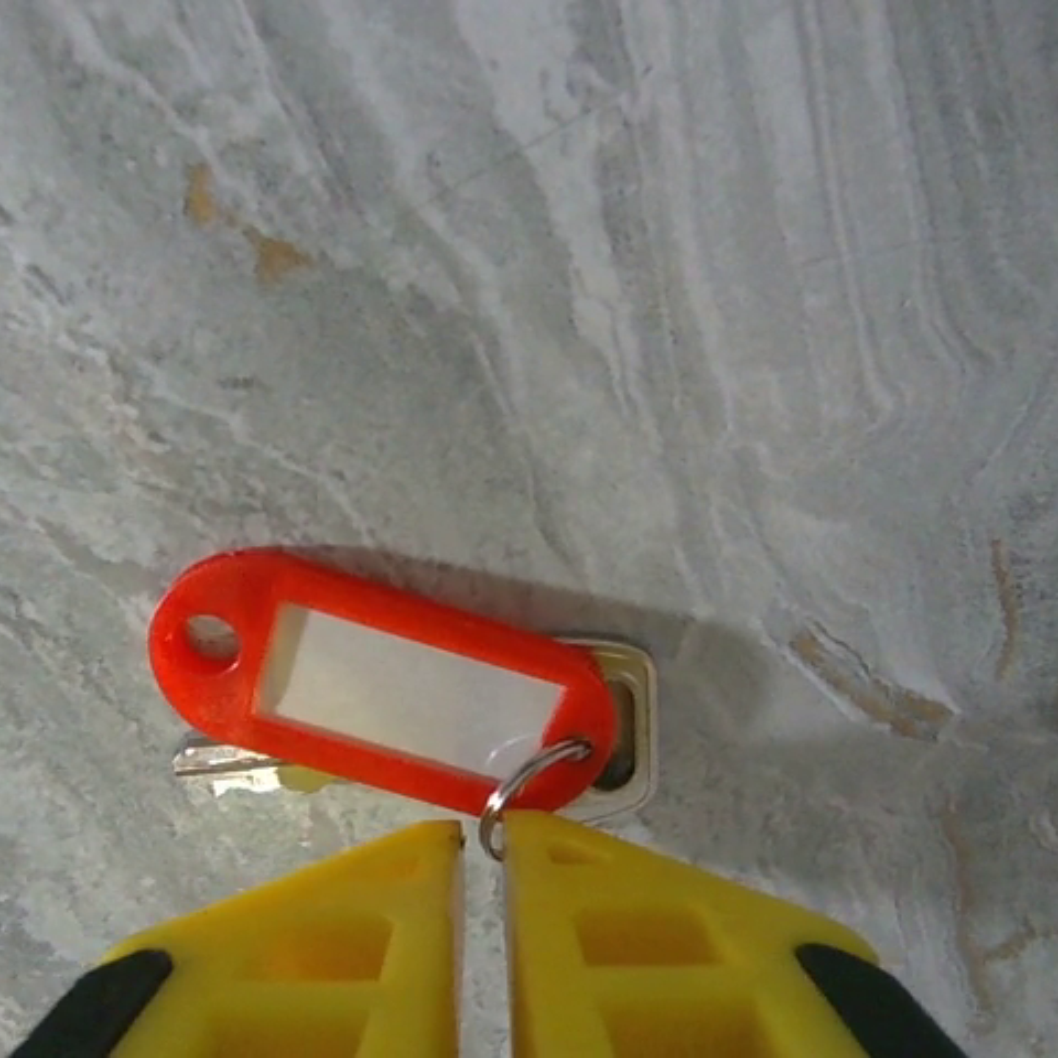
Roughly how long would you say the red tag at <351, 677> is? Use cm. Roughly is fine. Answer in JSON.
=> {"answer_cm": 5}
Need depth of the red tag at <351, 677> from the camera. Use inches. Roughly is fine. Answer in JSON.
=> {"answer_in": 3}
